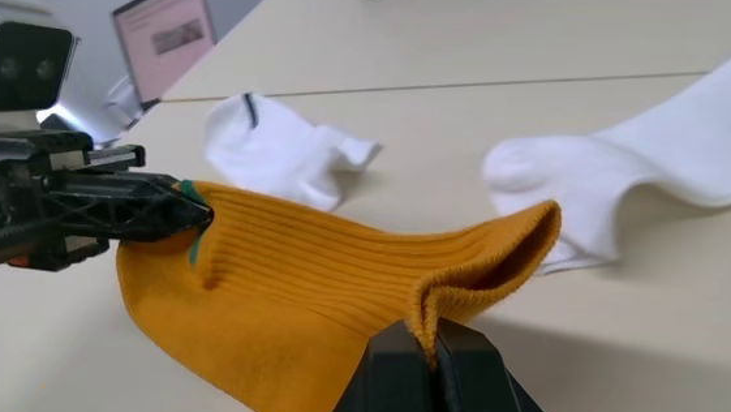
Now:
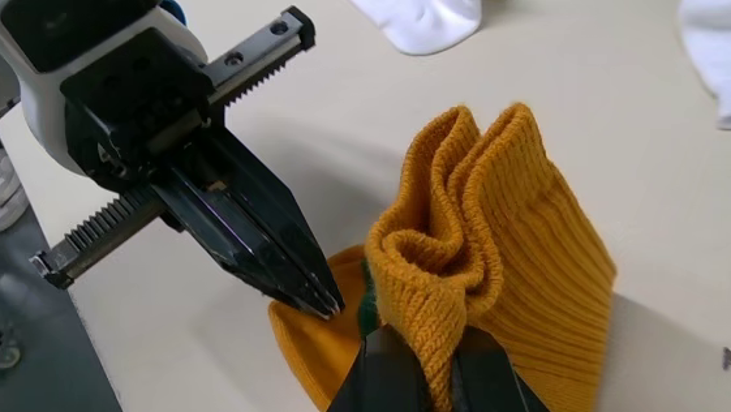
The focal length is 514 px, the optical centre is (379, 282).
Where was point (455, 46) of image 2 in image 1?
hidden
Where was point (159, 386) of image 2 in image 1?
out of view
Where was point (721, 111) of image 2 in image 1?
hidden
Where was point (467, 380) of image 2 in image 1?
on the gripper
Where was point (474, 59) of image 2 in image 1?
hidden
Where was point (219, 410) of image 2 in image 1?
out of view
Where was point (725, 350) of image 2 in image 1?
out of view
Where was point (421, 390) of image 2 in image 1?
on the gripper
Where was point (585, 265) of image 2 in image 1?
out of view
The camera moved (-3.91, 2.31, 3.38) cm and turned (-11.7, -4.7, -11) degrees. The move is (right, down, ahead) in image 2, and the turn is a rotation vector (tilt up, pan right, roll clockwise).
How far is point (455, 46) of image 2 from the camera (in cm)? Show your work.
In image 1: hidden, so can't triangulate
Estimated depth ≈ 28.7 cm
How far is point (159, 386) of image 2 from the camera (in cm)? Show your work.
In image 1: out of view, so can't triangulate
Estimated depth ≈ 22.6 cm
